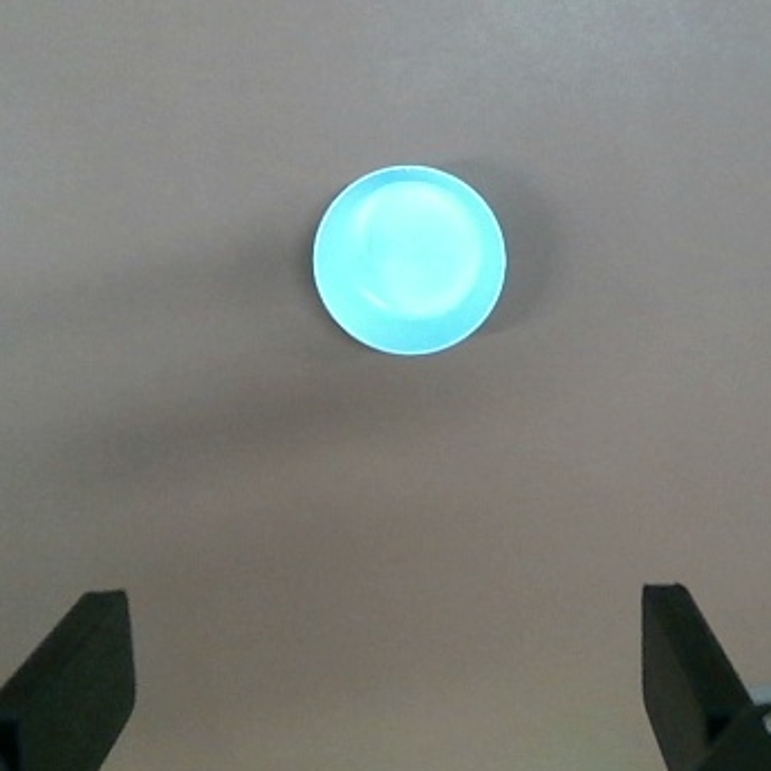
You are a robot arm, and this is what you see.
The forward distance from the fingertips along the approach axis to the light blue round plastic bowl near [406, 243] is 428 millimeters.
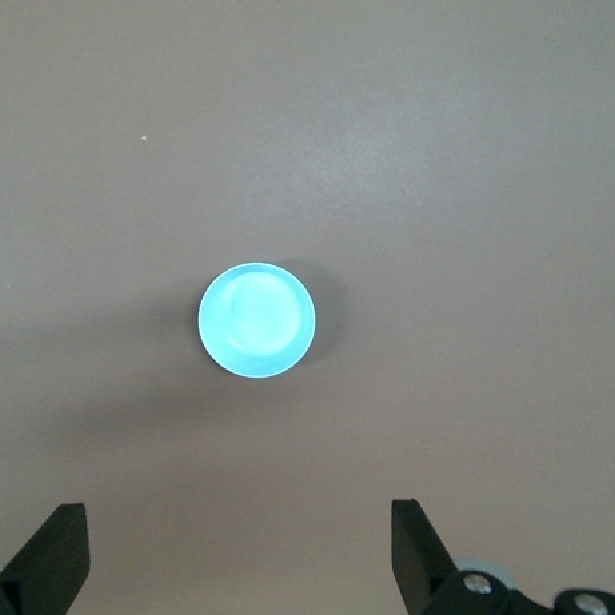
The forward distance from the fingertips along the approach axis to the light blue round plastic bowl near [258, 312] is 417 millimeters.
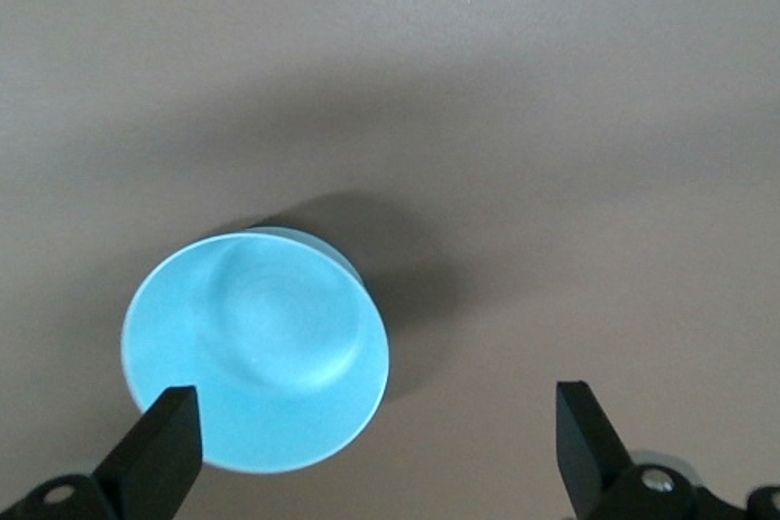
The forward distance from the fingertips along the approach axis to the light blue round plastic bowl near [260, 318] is 155 millimeters.
